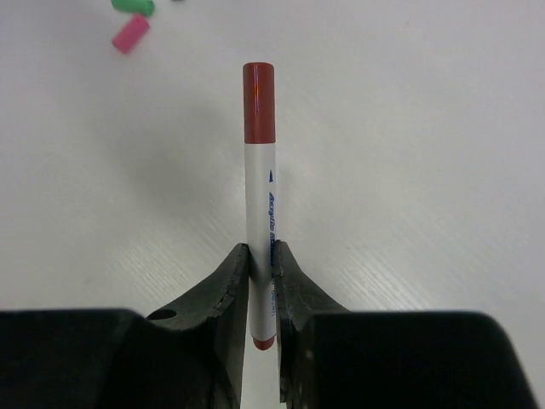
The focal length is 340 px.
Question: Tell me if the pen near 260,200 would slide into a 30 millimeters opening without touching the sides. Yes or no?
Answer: Yes.

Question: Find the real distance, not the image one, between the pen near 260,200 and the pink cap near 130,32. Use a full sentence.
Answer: The distance separating the pen near 260,200 and the pink cap near 130,32 is roughly 195 millimeters.

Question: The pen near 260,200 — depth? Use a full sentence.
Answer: The distance between the lens and the pen near 260,200 is 133 millimeters.

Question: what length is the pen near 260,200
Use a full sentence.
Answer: The longest side of the pen near 260,200 is approximately 120 millimeters.

